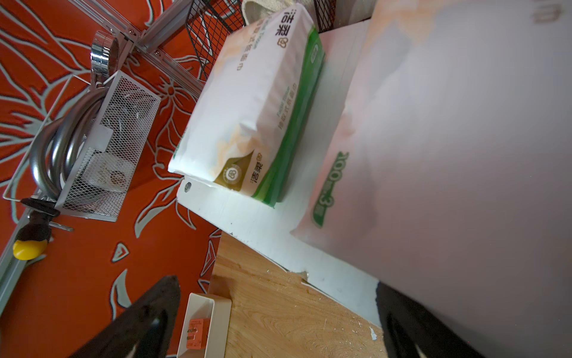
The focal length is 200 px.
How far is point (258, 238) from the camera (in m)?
0.157
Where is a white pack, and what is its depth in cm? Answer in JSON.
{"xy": [235, 149], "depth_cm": 12.3}
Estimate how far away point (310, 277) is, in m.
0.124
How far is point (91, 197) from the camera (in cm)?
34.5
